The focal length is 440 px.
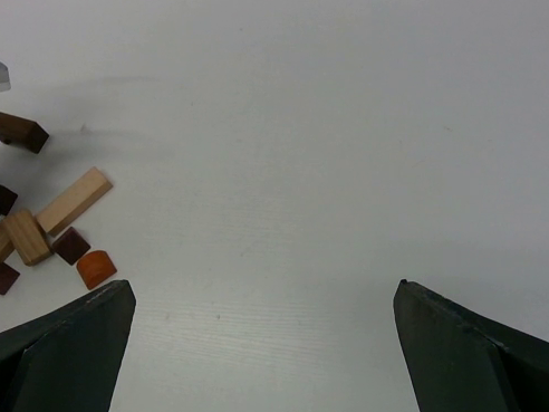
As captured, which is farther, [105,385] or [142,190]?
[142,190]

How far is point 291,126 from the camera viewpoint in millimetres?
517

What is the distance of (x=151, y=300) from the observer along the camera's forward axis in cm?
44.4

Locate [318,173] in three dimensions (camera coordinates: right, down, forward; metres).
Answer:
(0.048, -0.035, 0.486)

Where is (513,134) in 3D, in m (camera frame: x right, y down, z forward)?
(0.256, -0.076, 0.479)

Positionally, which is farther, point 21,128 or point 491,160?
point 21,128

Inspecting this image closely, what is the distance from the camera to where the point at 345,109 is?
0.518 metres

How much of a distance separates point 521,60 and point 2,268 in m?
0.634

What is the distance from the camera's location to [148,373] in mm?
412

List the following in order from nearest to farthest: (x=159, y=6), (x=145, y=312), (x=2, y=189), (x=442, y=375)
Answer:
(x=442, y=375), (x=145, y=312), (x=2, y=189), (x=159, y=6)

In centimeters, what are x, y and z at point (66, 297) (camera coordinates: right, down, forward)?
(-22.3, 9.8, 45.7)

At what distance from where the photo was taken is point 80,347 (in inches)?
4.13

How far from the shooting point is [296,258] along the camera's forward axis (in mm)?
446

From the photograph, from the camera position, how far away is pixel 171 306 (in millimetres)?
439

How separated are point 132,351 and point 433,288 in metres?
0.299

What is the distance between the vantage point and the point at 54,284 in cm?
46.5

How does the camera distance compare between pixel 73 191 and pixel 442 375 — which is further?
pixel 73 191

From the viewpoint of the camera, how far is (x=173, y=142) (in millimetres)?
527

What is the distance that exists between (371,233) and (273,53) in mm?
271

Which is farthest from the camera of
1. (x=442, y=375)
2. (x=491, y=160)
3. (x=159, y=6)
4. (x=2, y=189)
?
(x=159, y=6)

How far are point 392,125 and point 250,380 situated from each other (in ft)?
1.023

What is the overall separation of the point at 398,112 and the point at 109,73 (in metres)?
0.377

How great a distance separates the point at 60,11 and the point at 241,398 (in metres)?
0.606
